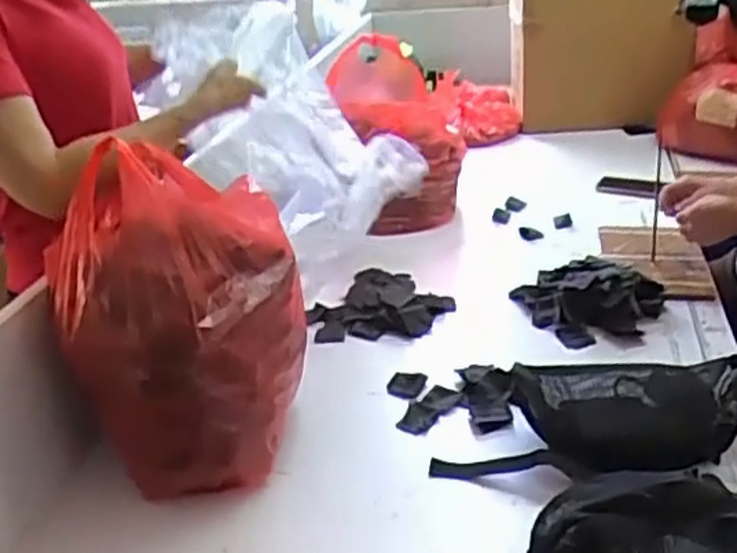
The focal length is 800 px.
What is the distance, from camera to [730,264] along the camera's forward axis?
1.560m

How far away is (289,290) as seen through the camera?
3.490ft

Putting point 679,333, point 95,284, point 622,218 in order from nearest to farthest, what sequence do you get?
point 95,284 < point 679,333 < point 622,218

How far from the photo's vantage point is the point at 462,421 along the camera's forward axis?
42.71 inches

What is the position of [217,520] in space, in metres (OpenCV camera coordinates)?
(-0.179, 0.291, 0.961)

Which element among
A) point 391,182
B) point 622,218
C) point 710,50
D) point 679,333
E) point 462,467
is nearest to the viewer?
point 462,467

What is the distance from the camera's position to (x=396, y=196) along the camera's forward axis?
1557mm

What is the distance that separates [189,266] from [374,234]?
0.736m

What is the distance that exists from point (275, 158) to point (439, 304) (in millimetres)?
370

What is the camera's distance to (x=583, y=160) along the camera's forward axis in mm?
1971

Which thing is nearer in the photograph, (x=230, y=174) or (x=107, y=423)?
(x=107, y=423)

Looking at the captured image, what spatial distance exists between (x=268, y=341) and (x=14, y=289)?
422mm

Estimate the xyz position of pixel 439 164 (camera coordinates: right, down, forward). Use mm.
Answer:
(154, -244, 1730)

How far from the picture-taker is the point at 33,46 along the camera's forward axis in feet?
3.221

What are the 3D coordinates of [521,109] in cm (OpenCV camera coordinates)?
(46.9, -51.1, 242.0)

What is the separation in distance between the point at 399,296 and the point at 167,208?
0.503 meters

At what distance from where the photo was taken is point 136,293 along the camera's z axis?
0.873m

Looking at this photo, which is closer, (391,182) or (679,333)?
(679,333)

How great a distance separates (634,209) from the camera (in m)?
1.717

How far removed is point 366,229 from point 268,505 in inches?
29.66

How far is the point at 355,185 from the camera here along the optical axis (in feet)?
4.638

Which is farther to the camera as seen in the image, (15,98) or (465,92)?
(465,92)

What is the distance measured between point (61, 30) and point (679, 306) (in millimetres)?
994
